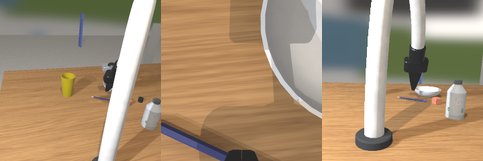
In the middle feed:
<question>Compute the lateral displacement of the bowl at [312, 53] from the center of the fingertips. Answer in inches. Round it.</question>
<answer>Probably 2 in to the right.</answer>
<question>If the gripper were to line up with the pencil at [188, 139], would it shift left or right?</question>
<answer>Left, that's it.</answer>
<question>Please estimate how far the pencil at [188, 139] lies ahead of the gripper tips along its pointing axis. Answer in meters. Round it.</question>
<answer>Close to 0.03 m.</answer>
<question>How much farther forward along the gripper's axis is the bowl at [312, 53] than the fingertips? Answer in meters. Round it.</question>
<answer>Around 0.07 m to go.</answer>
